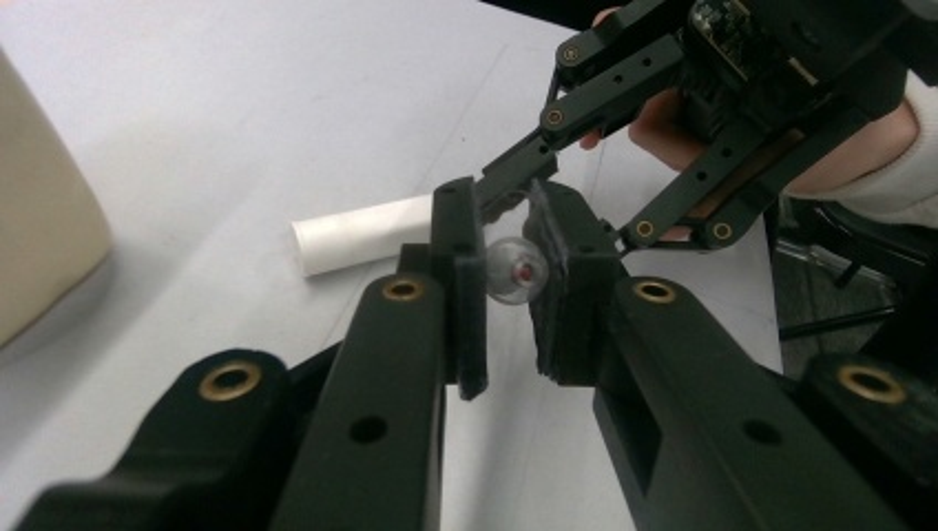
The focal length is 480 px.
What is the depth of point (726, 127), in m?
0.150
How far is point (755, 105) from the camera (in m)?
0.146
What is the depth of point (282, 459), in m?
0.062
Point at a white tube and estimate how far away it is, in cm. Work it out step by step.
Position in the image: (350, 237)
Endpoints: (361, 211), (371, 260)
Apparent size = √((371 - 361)² + (260 - 211)²) = 50 px
Real size ≈ 2.2 cm
Distance = focal length · real size / apparent size = 480 · 2.2 / 50 = 21.1 cm
